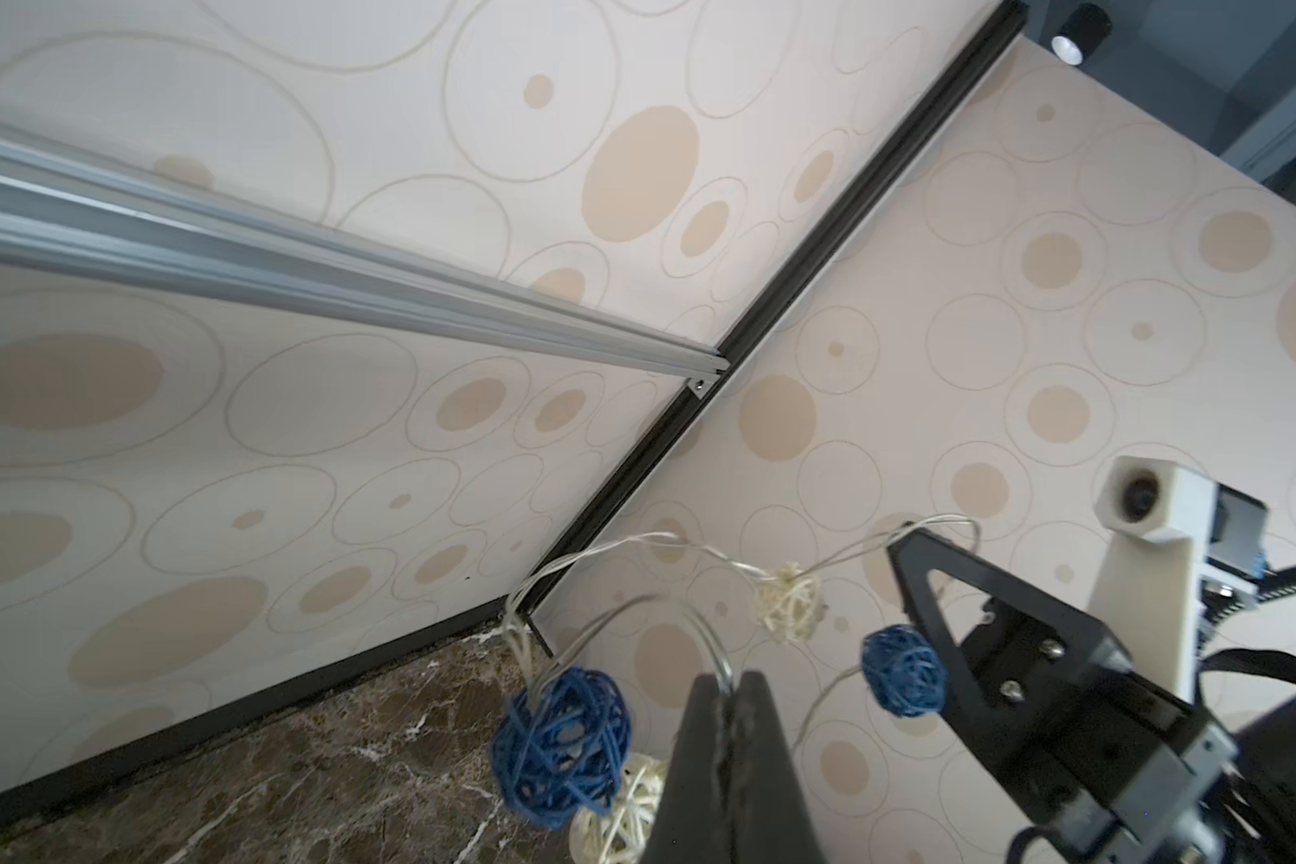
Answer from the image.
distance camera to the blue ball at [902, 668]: 18.7 cm
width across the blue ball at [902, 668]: 2.6 cm
